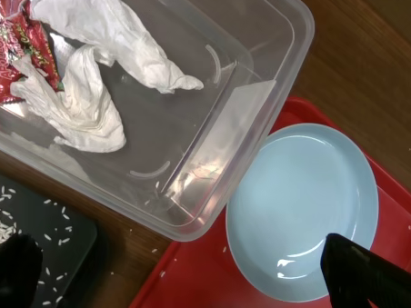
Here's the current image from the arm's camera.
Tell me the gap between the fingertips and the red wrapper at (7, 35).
23.3 centimeters
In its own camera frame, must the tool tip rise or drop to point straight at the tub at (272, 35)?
up
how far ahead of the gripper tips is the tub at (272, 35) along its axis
18.2 centimeters
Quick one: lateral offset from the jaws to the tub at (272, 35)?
7.4 centimeters to the right
